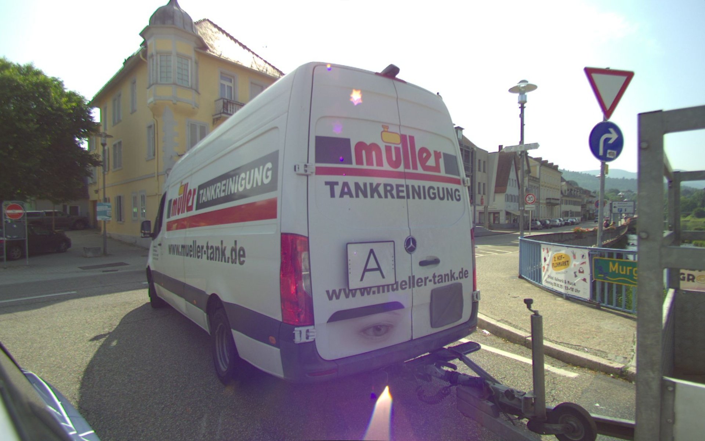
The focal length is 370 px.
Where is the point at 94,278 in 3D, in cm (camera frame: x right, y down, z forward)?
(-752, 172, 1089)

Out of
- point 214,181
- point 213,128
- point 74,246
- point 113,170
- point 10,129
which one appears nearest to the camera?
point 214,181

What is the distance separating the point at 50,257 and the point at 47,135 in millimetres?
6663

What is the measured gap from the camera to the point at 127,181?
75.8ft

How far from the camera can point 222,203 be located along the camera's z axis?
3.38m

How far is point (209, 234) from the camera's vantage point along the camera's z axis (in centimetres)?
360

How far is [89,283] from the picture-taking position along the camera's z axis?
10.1 metres

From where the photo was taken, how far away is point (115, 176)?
25.4 metres

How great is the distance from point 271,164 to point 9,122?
22.0 meters

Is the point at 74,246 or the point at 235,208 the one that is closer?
the point at 235,208

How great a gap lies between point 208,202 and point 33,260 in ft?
57.3

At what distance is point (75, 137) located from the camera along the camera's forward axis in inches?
785

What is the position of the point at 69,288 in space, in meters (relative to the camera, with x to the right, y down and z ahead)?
(-6.97, 1.69, 9.19)

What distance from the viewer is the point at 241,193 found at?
303 centimetres

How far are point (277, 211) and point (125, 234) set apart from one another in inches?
1019

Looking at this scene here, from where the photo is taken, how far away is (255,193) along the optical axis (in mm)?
2788

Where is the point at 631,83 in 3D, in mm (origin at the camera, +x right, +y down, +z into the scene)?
(823, -379, 1059)

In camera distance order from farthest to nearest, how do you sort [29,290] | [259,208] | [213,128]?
[29,290] > [213,128] > [259,208]

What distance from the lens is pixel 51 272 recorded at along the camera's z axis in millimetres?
13160

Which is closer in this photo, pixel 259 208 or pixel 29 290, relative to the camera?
pixel 259 208

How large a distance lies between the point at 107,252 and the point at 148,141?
20.9 ft

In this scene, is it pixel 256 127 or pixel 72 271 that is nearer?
pixel 256 127

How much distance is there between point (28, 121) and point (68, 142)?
7.74ft
